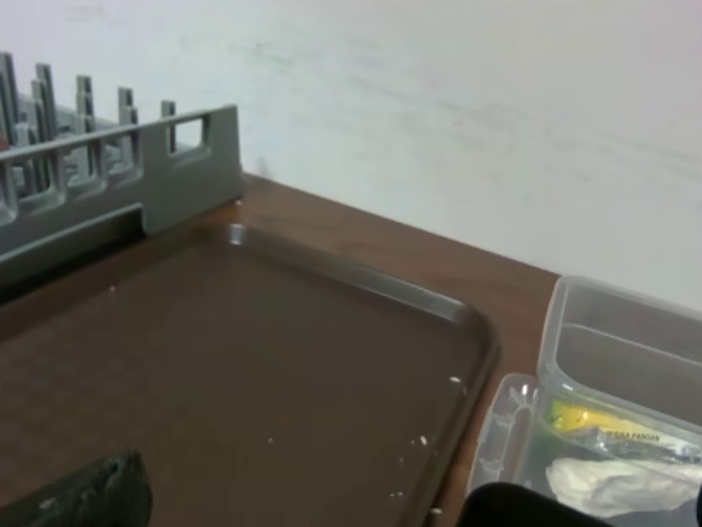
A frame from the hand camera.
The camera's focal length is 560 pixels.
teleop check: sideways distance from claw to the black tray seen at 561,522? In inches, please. 2.8 inches to the right
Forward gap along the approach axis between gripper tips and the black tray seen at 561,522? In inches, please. about 5.2 inches
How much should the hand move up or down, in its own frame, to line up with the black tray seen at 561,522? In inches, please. 5.7 inches down
